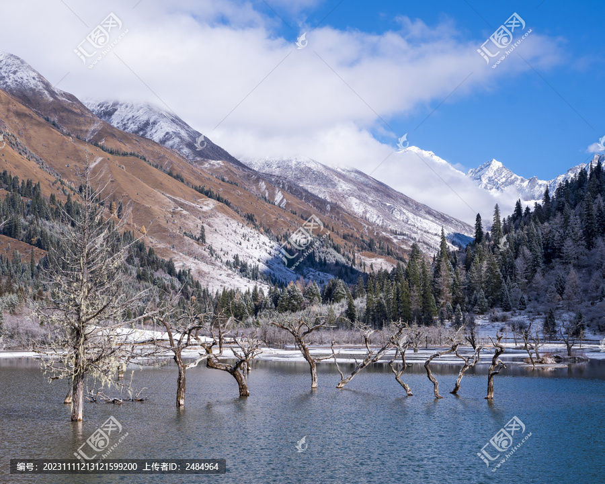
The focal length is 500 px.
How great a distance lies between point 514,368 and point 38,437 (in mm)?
66177

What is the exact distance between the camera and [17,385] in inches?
2132

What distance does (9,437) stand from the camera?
96.4ft

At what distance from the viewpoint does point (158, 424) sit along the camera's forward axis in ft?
113

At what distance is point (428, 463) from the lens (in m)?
26.4

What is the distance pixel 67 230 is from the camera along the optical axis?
3256 centimetres

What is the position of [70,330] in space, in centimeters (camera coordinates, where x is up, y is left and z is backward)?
(-593, 1558, -3366)

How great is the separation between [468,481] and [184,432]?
17.6 meters

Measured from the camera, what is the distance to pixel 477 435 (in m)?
32.4

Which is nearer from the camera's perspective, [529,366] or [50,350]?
[50,350]

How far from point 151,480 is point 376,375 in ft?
158

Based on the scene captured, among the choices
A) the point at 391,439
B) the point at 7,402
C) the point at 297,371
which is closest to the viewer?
the point at 391,439

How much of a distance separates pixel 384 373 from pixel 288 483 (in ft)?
165

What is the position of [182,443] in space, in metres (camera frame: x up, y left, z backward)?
(-11.81, 7.04, -29.42)

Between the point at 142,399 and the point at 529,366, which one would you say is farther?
the point at 529,366

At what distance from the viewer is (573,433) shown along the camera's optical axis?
32.9 meters

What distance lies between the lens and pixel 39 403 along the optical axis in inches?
1638

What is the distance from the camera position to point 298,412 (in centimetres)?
4000

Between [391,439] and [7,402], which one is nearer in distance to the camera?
[391,439]

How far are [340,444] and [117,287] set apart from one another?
696 inches

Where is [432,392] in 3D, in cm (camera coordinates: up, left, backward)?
(-1514, -1310, -5053)

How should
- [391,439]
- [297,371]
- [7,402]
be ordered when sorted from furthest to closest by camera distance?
[297,371] > [7,402] > [391,439]

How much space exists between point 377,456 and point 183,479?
34.7 feet
